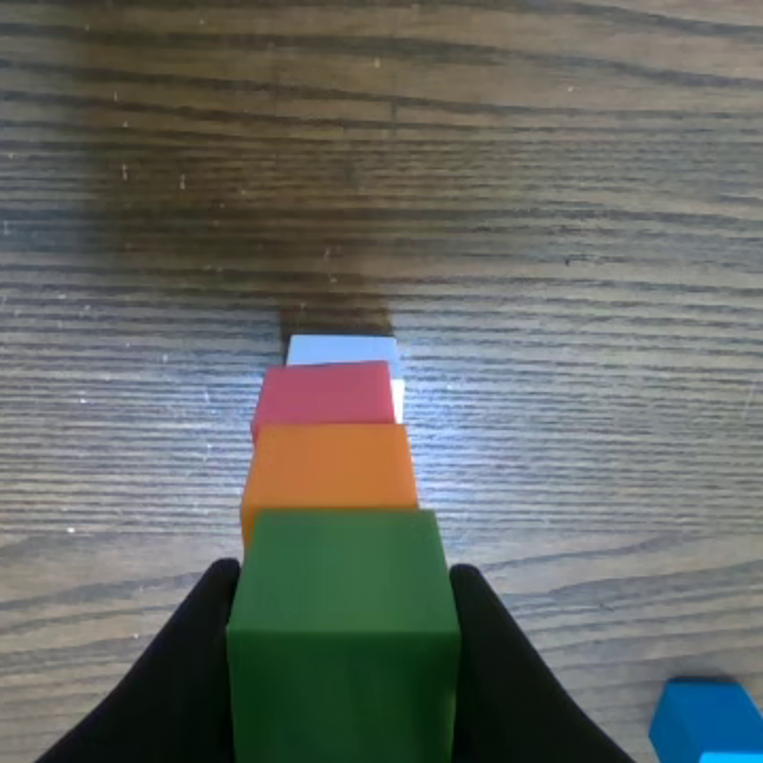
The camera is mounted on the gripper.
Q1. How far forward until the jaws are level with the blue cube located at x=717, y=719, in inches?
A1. I'd say 2.3 in.

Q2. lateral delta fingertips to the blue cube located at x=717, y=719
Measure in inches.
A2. Best guess: 4.3 in right.

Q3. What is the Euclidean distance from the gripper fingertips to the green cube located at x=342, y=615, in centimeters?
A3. Around 1.8 cm to the green cube located at x=342, y=615.

